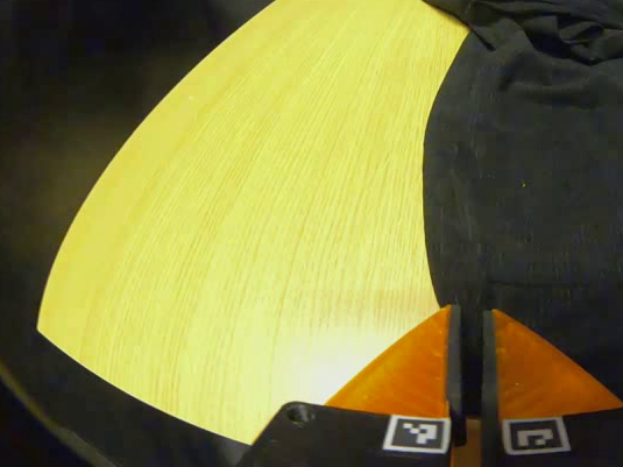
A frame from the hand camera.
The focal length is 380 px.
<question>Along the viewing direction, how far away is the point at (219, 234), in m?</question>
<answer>Maybe 0.196m.</answer>
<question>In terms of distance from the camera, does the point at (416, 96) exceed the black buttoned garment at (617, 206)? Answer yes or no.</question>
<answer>yes</answer>
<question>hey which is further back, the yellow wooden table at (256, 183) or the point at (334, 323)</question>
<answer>Looks like the yellow wooden table at (256, 183).</answer>
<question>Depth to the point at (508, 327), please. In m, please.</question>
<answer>It's 0.113m away.</answer>
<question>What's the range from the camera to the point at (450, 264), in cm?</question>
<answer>The point at (450, 264) sits about 15.2cm away.</answer>
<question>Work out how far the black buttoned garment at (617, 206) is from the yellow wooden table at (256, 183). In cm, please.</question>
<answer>I get 19.6cm.</answer>
